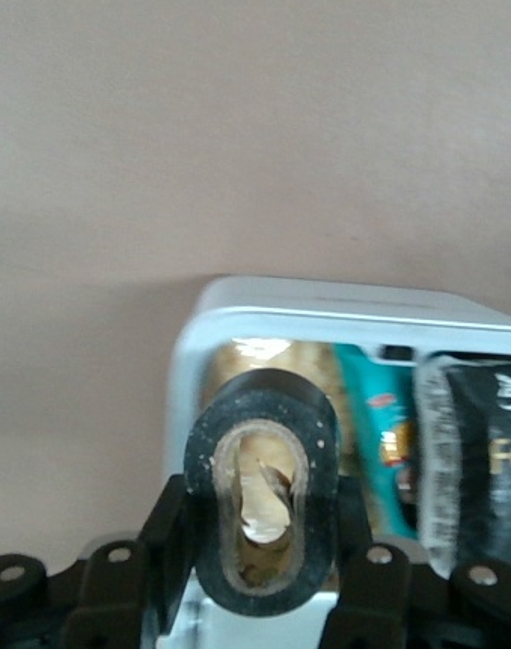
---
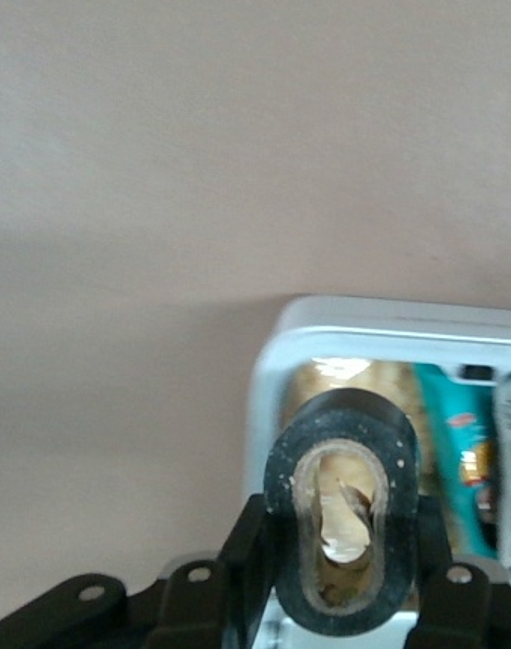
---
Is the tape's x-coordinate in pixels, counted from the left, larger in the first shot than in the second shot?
no

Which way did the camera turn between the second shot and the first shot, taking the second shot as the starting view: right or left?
right

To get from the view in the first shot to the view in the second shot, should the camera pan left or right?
left

